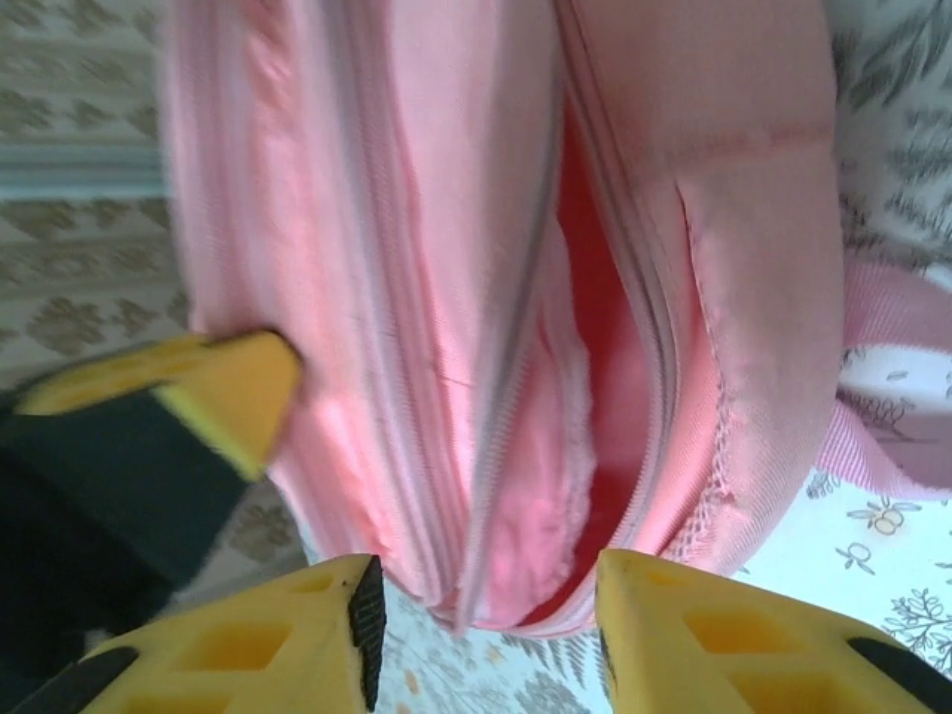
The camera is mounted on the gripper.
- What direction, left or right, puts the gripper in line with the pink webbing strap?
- Right.
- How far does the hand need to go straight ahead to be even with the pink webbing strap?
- About 6.9 cm.
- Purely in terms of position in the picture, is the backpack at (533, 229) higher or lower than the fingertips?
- Higher.
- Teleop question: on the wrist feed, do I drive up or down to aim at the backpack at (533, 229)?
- Up.
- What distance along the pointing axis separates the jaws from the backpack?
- About 4.6 cm.
